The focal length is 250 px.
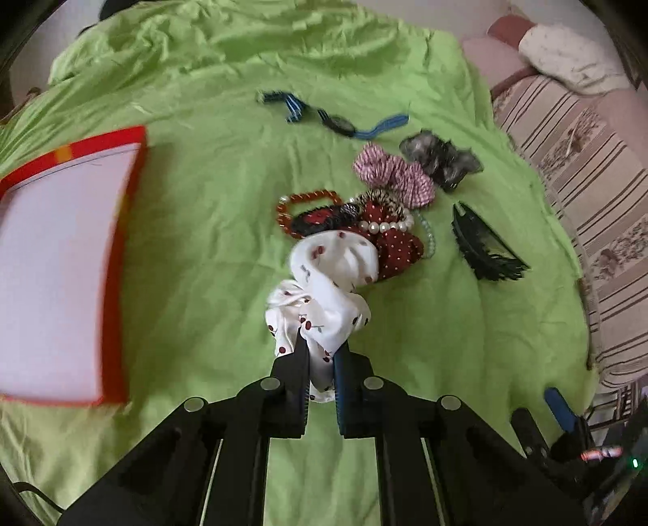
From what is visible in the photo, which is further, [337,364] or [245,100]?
[245,100]

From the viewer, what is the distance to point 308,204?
218mm

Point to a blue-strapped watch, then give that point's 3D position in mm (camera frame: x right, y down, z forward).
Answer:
(337, 119), at (20, -207, 298)

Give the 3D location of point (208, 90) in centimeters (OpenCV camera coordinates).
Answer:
(-17.1, -27.1, 27.4)

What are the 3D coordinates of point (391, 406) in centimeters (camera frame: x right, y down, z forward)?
(1.9, 3.8, 6.1)

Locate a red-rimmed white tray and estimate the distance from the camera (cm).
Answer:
(121,227), 13.8 cm

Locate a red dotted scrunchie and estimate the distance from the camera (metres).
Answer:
[395,247], 0.186 metres

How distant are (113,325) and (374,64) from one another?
0.572 meters

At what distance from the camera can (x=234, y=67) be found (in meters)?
0.302

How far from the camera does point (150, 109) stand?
0.231 metres

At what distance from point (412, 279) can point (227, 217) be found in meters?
0.163

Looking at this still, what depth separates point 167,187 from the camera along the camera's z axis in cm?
18.4

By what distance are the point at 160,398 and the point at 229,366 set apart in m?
0.050

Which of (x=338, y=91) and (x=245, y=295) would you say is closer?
(x=245, y=295)

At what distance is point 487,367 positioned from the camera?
0.175 metres

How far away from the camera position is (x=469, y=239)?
9.10 inches

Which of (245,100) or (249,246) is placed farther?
(245,100)

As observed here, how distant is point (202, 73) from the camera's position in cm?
29.0

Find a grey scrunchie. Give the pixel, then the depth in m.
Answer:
(442,155), 0.261 m

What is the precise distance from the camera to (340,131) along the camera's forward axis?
29.3cm

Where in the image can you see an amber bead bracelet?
(303, 202)

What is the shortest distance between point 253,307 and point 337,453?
109mm

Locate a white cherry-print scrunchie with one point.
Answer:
(329,279)
